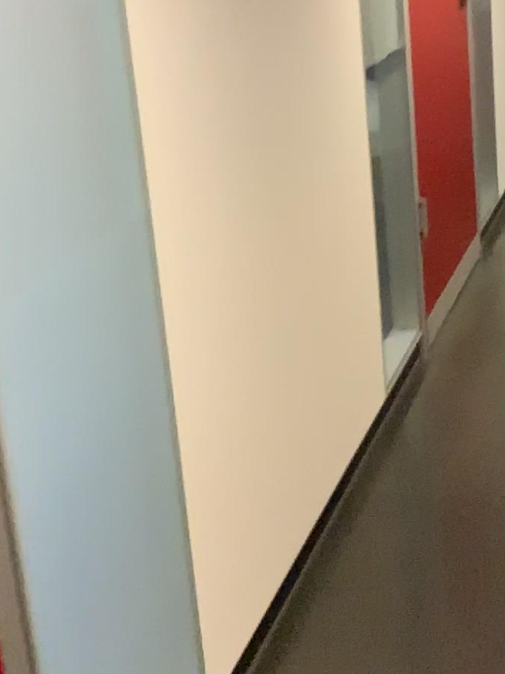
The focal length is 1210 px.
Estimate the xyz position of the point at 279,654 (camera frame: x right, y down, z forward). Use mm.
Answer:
(55, 600, 2382)

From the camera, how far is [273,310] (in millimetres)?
2407

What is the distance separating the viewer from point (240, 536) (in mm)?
2304

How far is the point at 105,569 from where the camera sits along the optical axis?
177cm

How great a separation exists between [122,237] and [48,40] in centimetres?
32

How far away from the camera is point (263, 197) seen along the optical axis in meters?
2.31

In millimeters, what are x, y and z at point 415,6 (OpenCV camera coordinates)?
(504, -1028, 3657)

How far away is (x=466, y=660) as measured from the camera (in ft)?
7.54

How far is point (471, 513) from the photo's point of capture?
9.11 feet

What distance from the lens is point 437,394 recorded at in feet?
11.2

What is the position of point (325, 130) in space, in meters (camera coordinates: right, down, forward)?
(0.16, -0.47, 2.69)

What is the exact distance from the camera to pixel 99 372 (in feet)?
5.70

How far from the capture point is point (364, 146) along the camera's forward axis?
309cm
